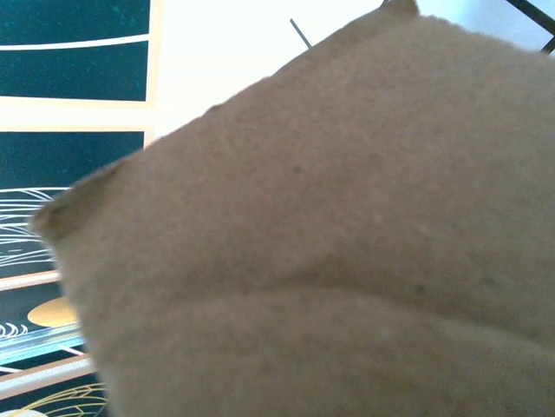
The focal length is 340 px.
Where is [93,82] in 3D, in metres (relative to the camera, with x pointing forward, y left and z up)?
(0.332, 0.180, 0.127)

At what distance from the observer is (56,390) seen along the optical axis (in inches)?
27.95

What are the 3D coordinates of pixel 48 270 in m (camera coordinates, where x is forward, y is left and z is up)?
(0.564, 0.380, -0.097)

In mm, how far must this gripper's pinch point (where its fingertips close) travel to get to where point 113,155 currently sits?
394

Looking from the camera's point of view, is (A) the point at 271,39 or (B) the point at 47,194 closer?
(A) the point at 271,39

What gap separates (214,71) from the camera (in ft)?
1.206

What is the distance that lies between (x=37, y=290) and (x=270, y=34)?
0.588 m

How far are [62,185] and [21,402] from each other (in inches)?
21.47

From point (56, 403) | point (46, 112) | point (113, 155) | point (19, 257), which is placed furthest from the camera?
point (56, 403)

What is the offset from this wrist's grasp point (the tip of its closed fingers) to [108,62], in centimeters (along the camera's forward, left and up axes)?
(22.9, 16.2, 17.6)

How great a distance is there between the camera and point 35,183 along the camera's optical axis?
1.341 feet

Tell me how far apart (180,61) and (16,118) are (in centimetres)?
17.1

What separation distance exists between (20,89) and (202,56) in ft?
0.561

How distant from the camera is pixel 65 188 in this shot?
43.2cm

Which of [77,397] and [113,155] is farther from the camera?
[77,397]

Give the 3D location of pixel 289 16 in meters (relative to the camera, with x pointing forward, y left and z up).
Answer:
(0.306, -0.011, 0.176)

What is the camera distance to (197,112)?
0.404 m

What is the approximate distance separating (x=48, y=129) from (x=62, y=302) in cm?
44.9

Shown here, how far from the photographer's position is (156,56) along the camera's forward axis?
0.333 metres

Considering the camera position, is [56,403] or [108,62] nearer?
[108,62]

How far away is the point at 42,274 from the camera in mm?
568

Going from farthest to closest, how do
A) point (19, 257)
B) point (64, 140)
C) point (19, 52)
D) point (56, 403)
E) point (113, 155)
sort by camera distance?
1. point (56, 403)
2. point (19, 257)
3. point (113, 155)
4. point (64, 140)
5. point (19, 52)

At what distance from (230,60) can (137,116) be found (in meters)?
0.121

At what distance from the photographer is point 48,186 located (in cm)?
41.9

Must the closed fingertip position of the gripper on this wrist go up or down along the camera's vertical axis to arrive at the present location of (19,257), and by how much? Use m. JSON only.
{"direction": "down", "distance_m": 0.034}

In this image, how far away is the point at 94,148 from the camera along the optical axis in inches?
15.65
